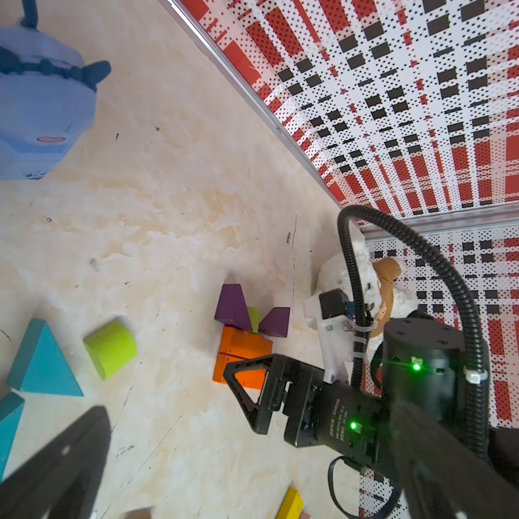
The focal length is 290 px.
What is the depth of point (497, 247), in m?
0.668
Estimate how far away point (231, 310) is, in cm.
33.8
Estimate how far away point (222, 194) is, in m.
0.375
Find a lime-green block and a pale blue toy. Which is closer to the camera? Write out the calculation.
Lime-green block: pixel (109, 344), depth: about 23.5 cm
Pale blue toy: pixel (19, 105), depth: about 13.8 cm
Compare the depths: 13.8 < 23.5
Closer: pale blue toy
